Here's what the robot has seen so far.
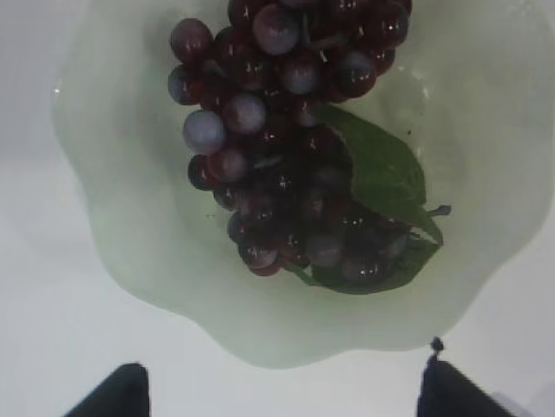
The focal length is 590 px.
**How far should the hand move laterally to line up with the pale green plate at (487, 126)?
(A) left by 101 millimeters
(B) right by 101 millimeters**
(B) right by 101 millimeters

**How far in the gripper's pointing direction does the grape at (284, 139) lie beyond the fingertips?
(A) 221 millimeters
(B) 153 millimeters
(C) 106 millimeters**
(B) 153 millimeters

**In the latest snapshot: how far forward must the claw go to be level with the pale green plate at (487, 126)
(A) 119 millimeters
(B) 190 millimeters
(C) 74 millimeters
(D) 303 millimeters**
(B) 190 millimeters

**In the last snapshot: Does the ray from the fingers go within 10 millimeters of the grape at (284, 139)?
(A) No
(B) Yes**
(A) No

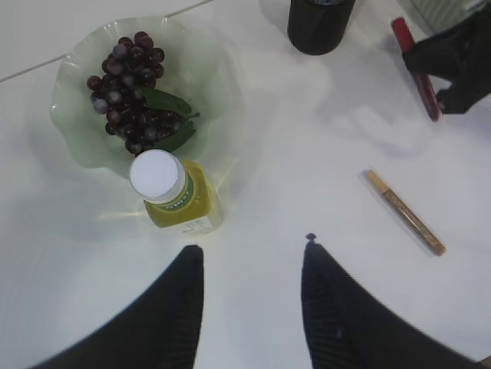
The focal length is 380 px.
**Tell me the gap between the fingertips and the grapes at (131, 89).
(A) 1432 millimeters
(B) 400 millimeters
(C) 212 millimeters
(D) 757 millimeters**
(B) 400 millimeters

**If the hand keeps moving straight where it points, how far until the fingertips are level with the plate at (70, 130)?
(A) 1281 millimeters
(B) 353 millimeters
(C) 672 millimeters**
(B) 353 millimeters

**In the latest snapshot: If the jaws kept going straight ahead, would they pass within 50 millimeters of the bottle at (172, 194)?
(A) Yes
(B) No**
(B) No

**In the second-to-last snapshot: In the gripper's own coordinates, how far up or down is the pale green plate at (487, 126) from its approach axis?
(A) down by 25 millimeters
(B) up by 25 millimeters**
(B) up by 25 millimeters

